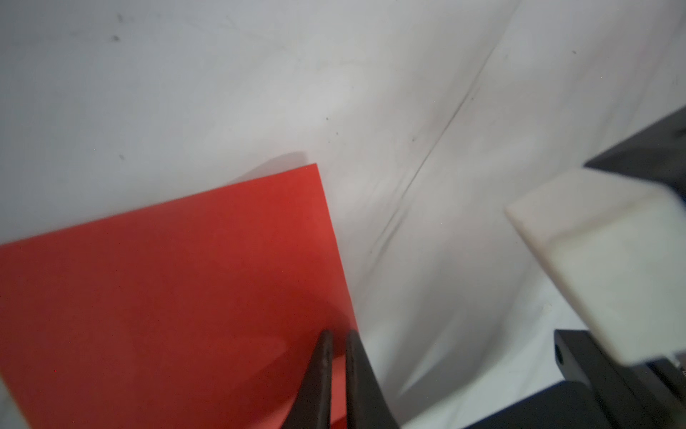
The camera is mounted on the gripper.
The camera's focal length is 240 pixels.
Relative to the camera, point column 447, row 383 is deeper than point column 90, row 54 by 6.3 cm.
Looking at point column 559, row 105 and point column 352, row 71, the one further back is point column 559, row 105.
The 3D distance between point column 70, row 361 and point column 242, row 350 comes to 4.5 cm.
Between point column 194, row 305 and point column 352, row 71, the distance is 9.4 cm.
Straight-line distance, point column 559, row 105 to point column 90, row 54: 20.8 cm.
